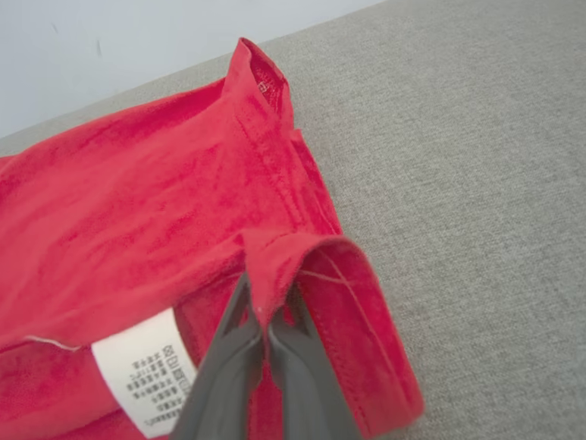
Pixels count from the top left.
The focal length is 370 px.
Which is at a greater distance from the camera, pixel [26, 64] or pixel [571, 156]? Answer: pixel [26, 64]
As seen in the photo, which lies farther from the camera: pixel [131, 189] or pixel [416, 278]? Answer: pixel [131, 189]
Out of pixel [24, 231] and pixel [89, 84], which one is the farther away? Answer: pixel [89, 84]
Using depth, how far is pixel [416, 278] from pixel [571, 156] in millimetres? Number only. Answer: 92
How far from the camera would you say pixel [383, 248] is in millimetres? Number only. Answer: 150
